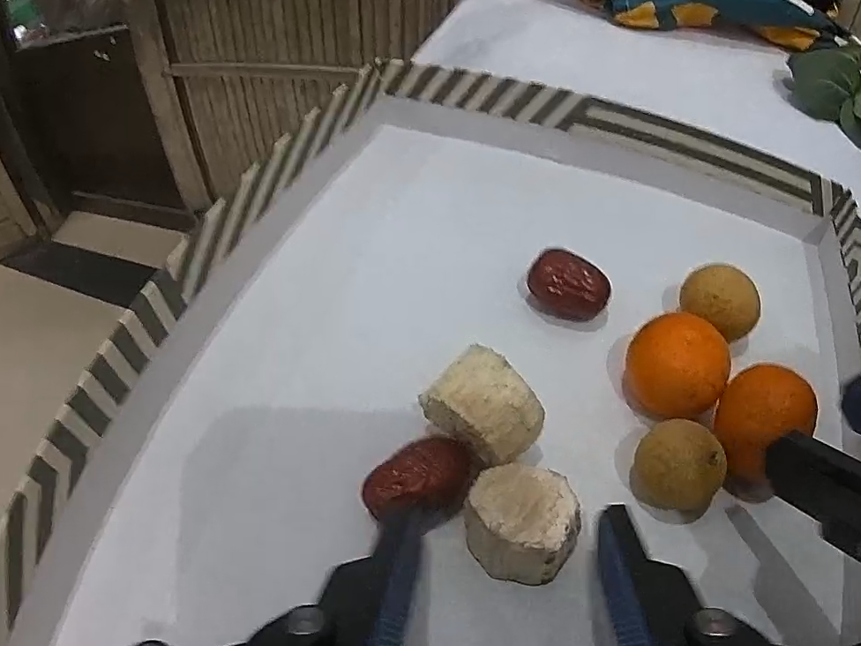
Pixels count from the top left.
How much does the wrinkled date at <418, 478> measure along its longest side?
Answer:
Along its longest axis, the wrinkled date at <418, 478> measures 3.0 cm.
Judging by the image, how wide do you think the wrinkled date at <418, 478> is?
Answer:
For the wrinkled date at <418, 478>, the width is 1.8 cm.
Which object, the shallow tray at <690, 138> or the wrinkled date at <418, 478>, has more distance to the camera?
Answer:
Of the shallow tray at <690, 138> and the wrinkled date at <418, 478>, the one sitting further away is the shallow tray.
